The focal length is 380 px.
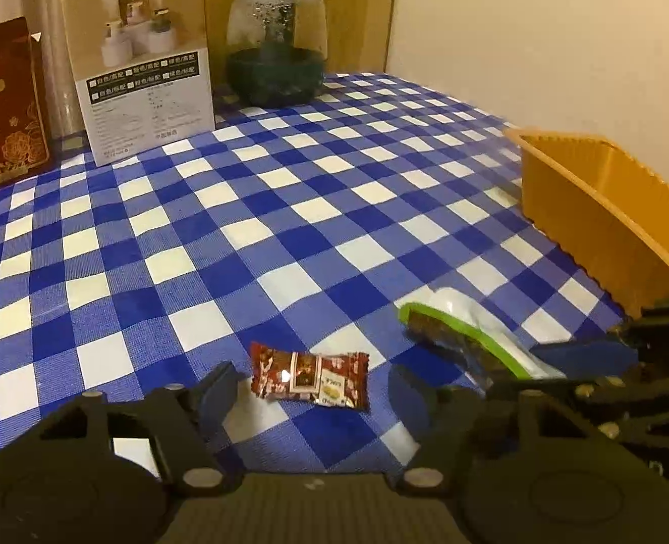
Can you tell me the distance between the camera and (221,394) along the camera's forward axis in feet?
0.405

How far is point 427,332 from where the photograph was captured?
16.8cm

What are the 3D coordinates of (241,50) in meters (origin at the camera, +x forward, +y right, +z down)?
(0.374, -0.104, -0.259)

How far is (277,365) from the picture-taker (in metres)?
0.156

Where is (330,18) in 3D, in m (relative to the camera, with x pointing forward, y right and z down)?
(0.502, 0.000, -0.404)

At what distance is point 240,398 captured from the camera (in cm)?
15.4

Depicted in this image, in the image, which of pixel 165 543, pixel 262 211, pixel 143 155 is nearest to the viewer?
pixel 165 543

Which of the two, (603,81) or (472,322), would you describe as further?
(603,81)

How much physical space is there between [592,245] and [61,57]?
21.21 inches

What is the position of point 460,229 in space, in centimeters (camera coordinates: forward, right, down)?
(26.4, 9.3, -3.1)

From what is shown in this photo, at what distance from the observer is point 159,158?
31.2cm

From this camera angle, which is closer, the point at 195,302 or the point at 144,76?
the point at 195,302

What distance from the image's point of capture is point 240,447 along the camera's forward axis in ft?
0.450

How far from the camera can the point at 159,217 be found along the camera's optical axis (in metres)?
0.246

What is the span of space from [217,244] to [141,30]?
0.220m

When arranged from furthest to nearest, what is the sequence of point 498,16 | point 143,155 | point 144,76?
point 498,16 → point 143,155 → point 144,76

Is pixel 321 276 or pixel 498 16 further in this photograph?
pixel 498 16

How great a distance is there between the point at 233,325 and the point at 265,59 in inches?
13.15

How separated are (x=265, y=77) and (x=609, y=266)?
0.395m

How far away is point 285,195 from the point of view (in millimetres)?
276

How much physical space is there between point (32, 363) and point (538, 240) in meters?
0.348

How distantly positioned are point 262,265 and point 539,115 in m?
0.468

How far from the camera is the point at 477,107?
0.528 m
